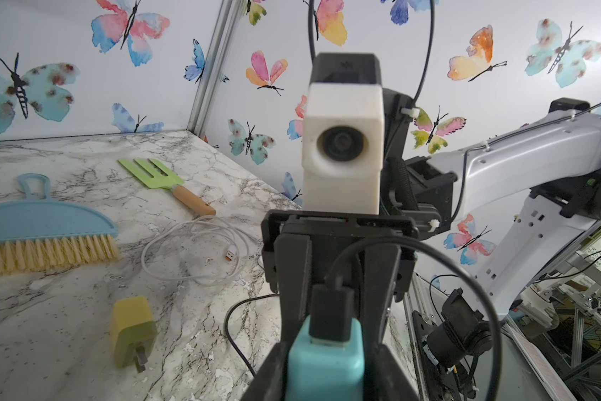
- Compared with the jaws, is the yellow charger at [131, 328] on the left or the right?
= left
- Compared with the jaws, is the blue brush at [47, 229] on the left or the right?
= left
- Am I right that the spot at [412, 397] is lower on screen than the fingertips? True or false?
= True.
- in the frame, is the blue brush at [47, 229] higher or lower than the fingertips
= Higher.
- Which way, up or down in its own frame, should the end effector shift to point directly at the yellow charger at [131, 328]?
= down
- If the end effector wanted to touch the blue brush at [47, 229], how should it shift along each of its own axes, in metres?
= left by 0.323, down by 0.048, forward by 0.177
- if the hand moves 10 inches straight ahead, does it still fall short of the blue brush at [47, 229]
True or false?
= False.
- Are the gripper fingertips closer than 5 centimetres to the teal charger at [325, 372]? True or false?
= True.
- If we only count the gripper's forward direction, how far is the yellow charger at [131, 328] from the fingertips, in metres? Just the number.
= 0.089
